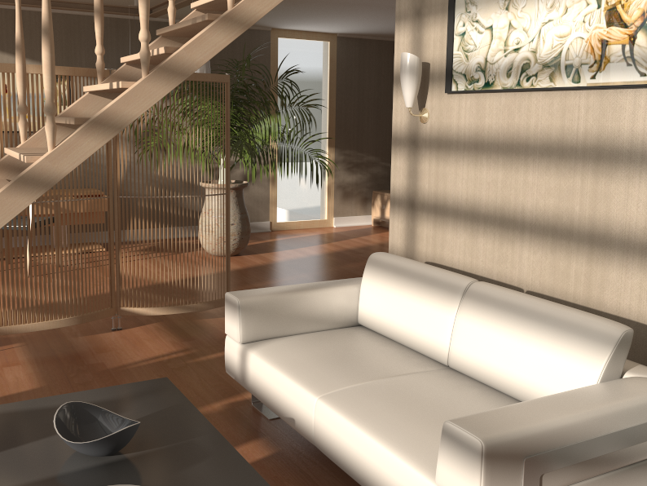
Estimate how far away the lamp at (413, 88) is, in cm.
370.6
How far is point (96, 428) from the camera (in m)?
2.26
